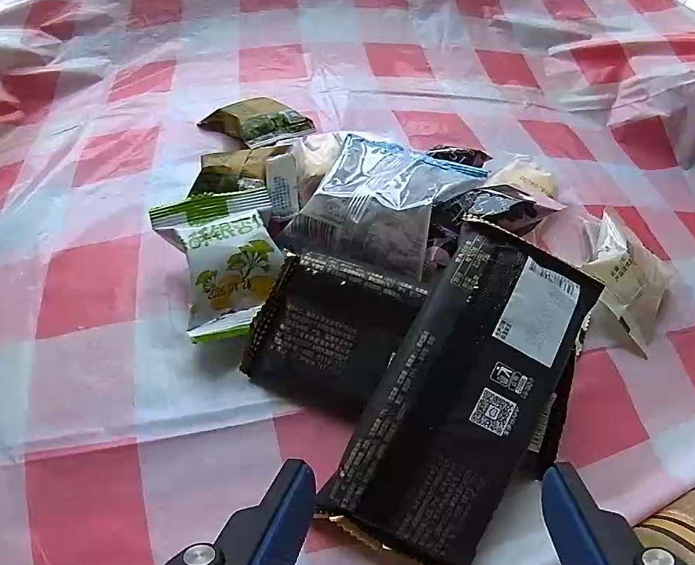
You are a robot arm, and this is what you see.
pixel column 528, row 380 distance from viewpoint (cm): 14.7
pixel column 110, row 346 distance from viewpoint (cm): 18.0
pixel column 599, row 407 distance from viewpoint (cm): 18.2
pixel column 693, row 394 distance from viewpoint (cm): 19.2
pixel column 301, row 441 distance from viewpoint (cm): 16.4
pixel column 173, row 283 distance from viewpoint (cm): 20.4
